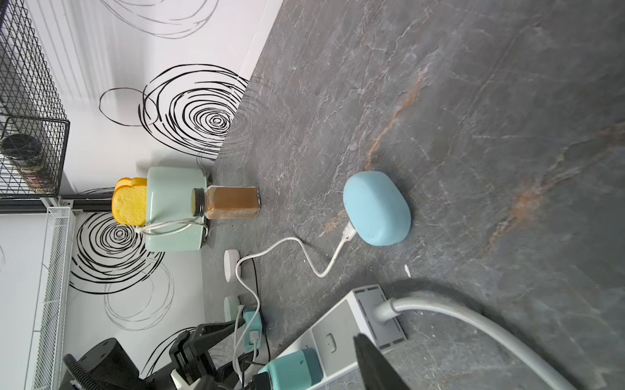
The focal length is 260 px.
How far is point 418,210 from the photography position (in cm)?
21.2

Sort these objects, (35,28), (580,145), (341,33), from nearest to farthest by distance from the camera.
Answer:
(580,145) → (341,33) → (35,28)

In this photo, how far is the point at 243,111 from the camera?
0.627 metres

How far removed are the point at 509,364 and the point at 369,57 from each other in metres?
0.270

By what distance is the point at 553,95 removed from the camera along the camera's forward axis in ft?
0.512

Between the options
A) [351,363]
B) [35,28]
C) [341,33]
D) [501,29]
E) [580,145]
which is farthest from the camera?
[35,28]

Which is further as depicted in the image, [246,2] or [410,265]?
[246,2]

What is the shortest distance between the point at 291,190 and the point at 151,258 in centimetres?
73.6

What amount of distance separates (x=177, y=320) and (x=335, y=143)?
32.91 inches

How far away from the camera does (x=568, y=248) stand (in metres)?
0.141

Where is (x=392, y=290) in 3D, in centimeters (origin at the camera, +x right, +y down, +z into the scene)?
(6.5, 7.3, 21.8)

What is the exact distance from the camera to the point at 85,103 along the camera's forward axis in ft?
1.828

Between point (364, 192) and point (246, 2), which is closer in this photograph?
point (364, 192)

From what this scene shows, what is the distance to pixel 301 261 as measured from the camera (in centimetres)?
33.0

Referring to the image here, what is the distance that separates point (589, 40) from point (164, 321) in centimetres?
102.9

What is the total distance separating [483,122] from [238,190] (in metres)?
0.369

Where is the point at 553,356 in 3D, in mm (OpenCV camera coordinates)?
(122, 77, 139)

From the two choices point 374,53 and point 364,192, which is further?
point 374,53

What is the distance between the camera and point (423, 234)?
8.06 inches

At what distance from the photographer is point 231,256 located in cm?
51.3

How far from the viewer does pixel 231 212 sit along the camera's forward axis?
0.438 metres

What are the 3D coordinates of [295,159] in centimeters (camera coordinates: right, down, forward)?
(-2.6, -4.9, 38.2)

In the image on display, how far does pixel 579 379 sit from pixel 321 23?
0.426 m
